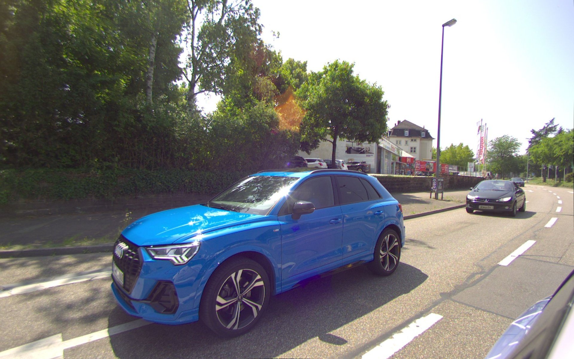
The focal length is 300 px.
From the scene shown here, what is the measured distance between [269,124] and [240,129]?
1.51 m

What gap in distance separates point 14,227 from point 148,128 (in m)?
4.63

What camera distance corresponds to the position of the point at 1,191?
8112 mm

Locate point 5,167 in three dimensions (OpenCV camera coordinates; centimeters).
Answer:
(-817, -26, 873)

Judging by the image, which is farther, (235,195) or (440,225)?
(440,225)

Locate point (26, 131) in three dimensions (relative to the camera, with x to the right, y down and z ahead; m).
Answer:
(-7.83, -1.30, 9.04)

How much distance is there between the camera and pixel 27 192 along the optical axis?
8521mm

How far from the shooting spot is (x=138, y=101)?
11.0 metres

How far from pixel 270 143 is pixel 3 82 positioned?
9.33 meters

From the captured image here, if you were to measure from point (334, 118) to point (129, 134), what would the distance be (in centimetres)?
1210

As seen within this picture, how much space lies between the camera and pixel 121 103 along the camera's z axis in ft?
30.5

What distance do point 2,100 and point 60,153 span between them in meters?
1.92

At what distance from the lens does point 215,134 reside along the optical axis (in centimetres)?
1204

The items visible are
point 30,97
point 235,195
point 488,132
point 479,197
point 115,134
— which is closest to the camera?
point 235,195

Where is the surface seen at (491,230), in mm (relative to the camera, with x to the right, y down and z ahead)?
(5782, 1441, 8219)

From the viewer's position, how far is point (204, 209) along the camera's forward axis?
3.51 m

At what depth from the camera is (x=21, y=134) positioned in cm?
844

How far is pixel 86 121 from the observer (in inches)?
374

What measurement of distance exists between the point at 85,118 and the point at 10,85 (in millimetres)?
1828

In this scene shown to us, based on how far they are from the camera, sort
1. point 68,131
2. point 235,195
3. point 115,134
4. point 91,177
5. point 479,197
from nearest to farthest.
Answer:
point 235,195
point 68,131
point 91,177
point 115,134
point 479,197

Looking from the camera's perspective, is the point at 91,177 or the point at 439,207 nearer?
the point at 91,177

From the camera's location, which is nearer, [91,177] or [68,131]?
[68,131]

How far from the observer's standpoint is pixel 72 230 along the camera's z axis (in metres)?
6.98
